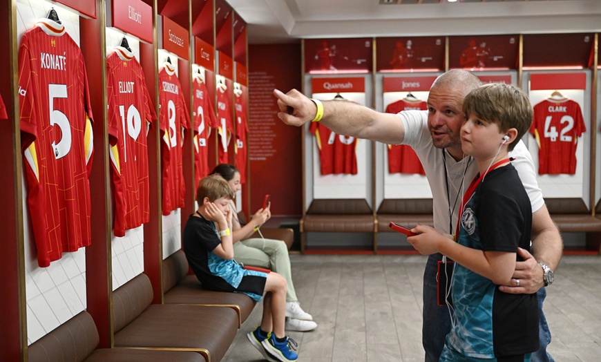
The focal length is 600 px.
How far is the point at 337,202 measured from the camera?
7754mm

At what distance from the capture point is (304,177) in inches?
303

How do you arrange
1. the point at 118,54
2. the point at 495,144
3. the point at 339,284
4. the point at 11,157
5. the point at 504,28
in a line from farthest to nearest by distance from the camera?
the point at 504,28 → the point at 339,284 → the point at 118,54 → the point at 11,157 → the point at 495,144

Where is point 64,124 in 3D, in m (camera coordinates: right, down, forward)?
(-1.05, -0.25, 2.68)

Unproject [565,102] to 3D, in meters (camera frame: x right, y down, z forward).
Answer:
(3.30, -0.98, 7.49)

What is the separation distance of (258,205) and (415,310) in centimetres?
379

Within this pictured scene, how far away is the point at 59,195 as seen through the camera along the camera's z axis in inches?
104

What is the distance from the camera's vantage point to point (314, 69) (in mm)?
7680

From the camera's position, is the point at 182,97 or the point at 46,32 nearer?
the point at 46,32

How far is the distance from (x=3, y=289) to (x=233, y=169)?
99.7 inches

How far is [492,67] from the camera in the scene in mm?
7527

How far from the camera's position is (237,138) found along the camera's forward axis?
6488 mm

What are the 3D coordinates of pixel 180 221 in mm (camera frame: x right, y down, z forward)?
(-935, 315, 4691)

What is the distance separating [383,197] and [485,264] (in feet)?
20.2

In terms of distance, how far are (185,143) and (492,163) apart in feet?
10.5

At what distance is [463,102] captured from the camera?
178 cm

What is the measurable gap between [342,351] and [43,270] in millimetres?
2177

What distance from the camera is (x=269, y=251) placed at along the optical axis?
4.84 m

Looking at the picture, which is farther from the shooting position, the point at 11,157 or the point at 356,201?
the point at 356,201

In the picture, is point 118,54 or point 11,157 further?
point 118,54

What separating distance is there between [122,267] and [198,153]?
1.58 m

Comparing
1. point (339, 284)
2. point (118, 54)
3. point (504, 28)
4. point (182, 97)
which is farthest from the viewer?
point (504, 28)

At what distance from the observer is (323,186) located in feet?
25.5
